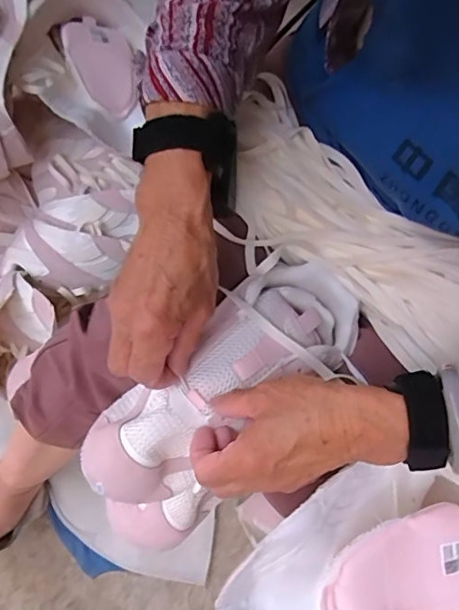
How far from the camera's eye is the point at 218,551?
0.716 meters

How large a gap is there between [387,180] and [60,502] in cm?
60.4

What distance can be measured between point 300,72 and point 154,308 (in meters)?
0.237

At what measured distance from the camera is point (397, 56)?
330 mm

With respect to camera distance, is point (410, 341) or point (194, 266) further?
point (410, 341)

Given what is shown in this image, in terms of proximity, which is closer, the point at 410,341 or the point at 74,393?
the point at 410,341

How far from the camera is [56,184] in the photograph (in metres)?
0.671

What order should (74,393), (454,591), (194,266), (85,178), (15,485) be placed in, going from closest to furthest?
(194,266) → (454,591) → (74,393) → (15,485) → (85,178)

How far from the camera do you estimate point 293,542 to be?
32.9 centimetres

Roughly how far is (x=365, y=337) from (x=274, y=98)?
8.68 inches

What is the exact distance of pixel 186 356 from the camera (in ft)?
1.187

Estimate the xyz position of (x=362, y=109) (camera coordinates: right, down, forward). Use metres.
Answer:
(0.098, -0.144, 0.381)

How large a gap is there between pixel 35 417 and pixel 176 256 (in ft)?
0.981

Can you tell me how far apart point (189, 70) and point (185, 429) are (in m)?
0.241

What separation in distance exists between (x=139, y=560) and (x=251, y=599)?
42.0cm

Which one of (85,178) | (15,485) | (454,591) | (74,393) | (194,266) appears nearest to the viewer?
(194,266)

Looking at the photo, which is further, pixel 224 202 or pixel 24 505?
pixel 24 505

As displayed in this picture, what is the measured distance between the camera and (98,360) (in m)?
0.440

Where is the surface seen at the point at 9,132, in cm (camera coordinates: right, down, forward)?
(-25.0, -19.5, 59.3)

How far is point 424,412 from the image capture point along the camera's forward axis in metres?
0.291

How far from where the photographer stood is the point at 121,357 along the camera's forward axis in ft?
1.123

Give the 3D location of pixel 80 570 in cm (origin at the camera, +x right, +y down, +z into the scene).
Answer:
(-21.2, 37.9, 70.9)

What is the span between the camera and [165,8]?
0.326 metres
